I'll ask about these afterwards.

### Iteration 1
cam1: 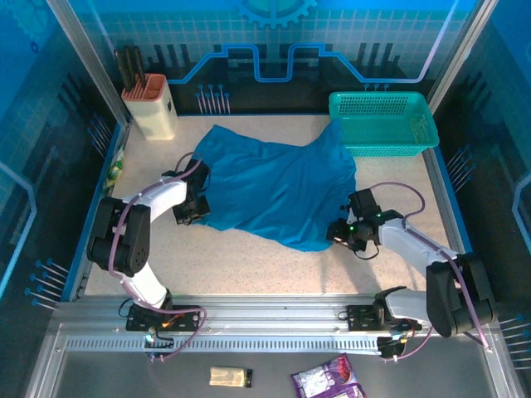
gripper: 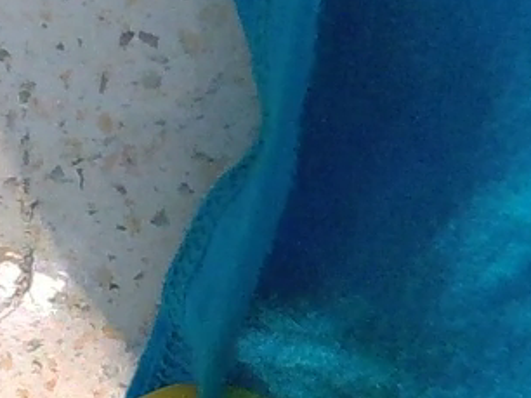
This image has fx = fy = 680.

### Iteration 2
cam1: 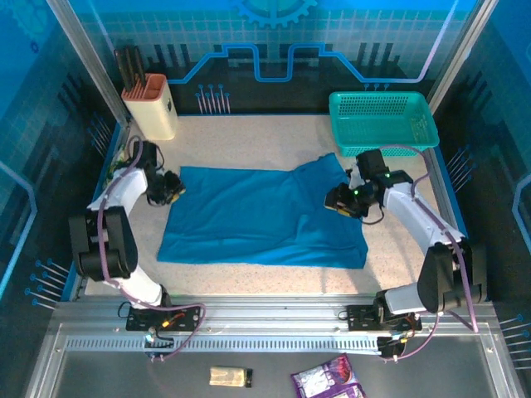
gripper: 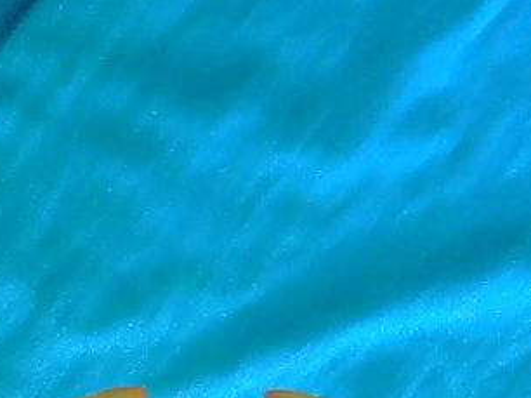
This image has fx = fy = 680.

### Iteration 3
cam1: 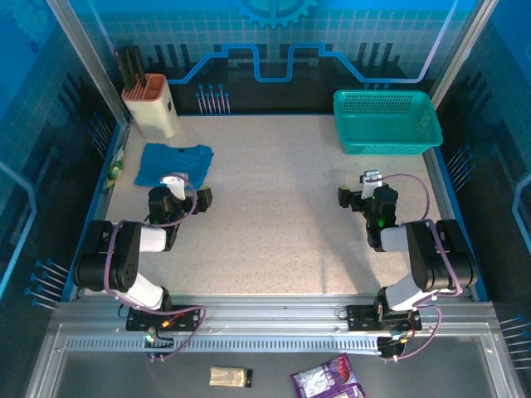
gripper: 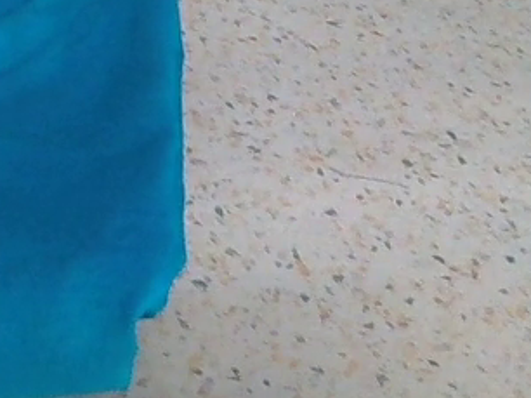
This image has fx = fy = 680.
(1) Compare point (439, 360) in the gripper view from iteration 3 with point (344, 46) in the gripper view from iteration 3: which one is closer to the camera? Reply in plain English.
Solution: Of point (439, 360) in the gripper view from iteration 3 and point (344, 46) in the gripper view from iteration 3, nearest the camera position is point (439, 360) in the gripper view from iteration 3.
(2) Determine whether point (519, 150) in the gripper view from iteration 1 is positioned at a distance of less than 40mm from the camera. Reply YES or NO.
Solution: NO.
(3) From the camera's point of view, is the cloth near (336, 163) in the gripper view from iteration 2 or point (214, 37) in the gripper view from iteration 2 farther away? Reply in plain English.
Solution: Looking at point (214, 37) in the gripper view from iteration 2 and the cloth near (336, 163) in the gripper view from iteration 2, the one further back is the cloth near (336, 163) in the gripper view from iteration 2.
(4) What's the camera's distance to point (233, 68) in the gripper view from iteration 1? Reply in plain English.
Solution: Seen from the camera, point (233, 68) in the gripper view from iteration 1 lies at a depth of 93mm.
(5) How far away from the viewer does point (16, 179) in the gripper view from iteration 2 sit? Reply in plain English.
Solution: Point (16, 179) in the gripper view from iteration 2 has a depth from the camera of 140mm.
